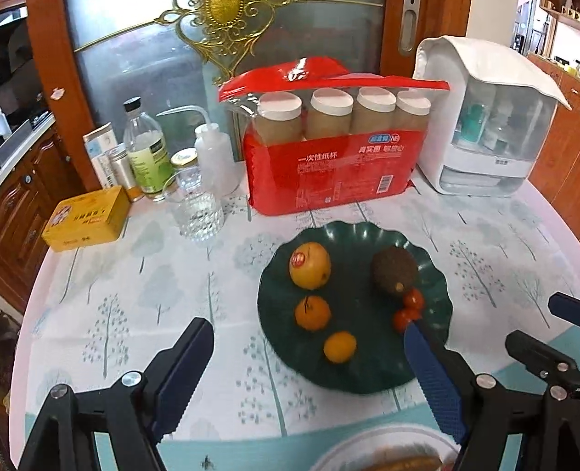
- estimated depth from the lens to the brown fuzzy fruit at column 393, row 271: 30.6 centimetres
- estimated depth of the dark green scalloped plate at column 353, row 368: 27.9 centimetres
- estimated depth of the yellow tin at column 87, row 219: 40.9 centimetres
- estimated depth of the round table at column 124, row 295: 36.0 centimetres
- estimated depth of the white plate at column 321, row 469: 21.2 centimetres
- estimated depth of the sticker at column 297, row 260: 33.3 centimetres
